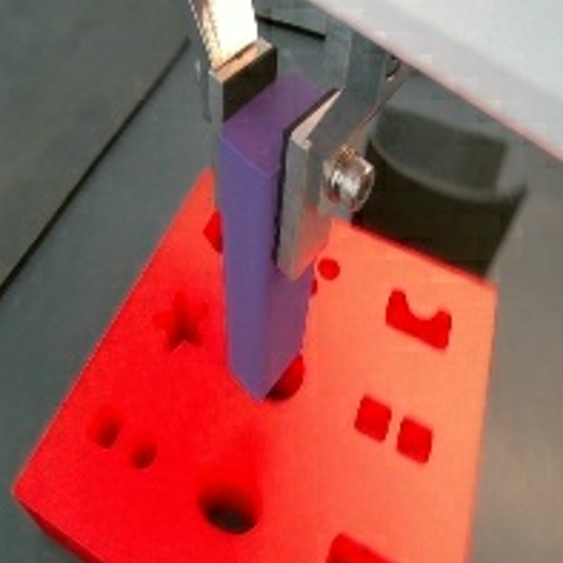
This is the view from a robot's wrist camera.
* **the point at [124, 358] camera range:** 272 mm
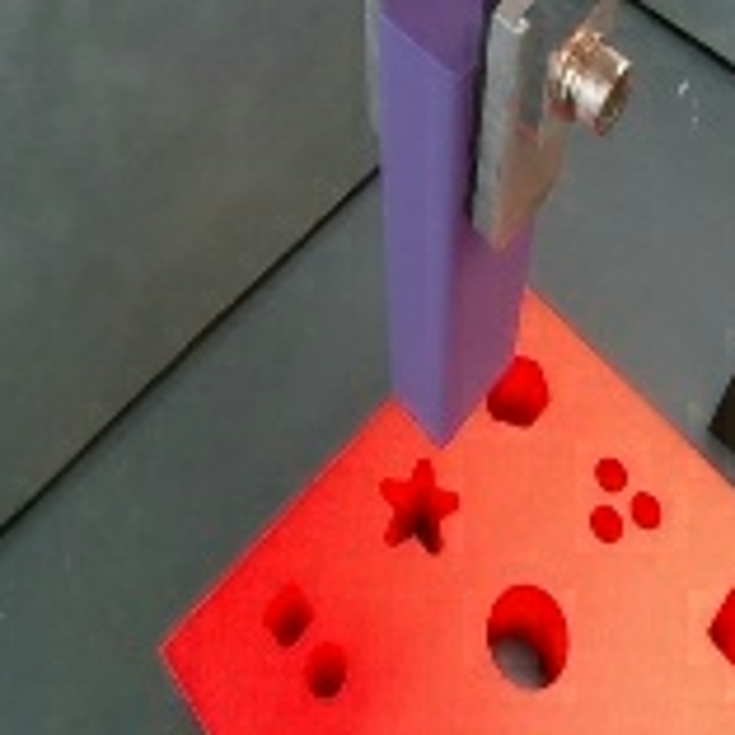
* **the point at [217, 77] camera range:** 439 mm
